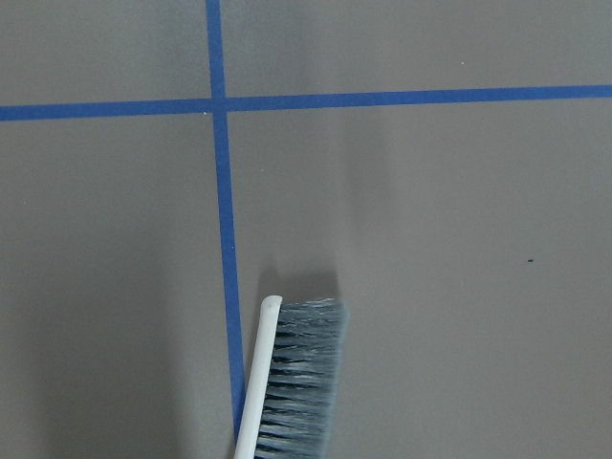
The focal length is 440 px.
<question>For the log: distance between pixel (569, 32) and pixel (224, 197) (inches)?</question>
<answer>roughly 11.9 inches</answer>
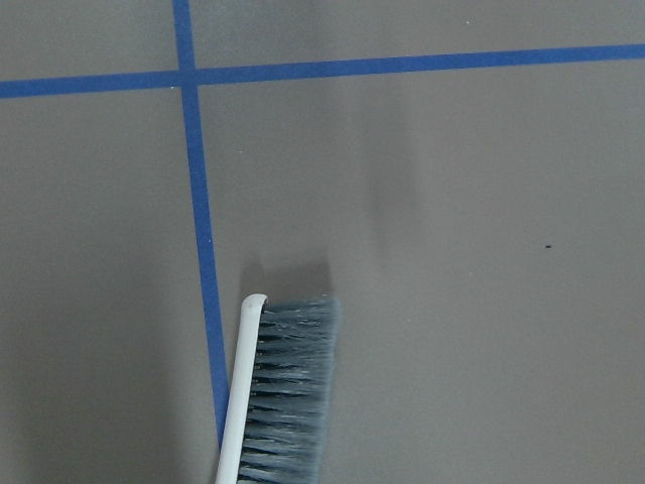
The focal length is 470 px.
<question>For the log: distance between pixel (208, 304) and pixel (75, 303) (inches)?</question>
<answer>roughly 3.1 inches</answer>
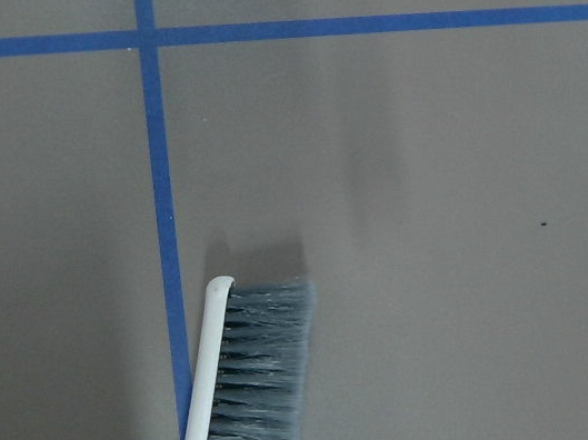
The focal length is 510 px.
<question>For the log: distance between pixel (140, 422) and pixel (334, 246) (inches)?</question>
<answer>roughly 5.9 inches</answer>
